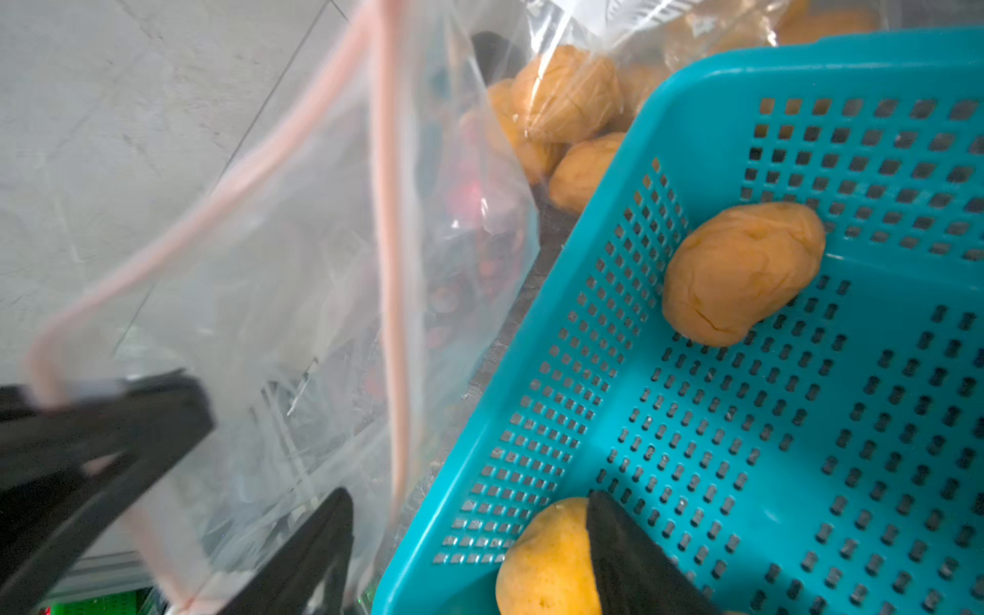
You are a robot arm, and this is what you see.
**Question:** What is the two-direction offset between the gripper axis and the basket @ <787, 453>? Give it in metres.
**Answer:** Right: 0.171 metres / down: 0.063 metres.

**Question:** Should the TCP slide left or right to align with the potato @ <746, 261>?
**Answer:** Right.

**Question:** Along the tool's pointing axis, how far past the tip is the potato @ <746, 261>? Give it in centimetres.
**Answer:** Approx. 11.4 centimetres.

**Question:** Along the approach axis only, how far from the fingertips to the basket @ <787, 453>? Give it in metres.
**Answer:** Approx. 0.074 metres.

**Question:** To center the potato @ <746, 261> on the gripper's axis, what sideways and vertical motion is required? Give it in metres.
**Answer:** Right: 0.144 metres / up: 0.027 metres.

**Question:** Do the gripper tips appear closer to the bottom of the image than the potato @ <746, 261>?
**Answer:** Yes.

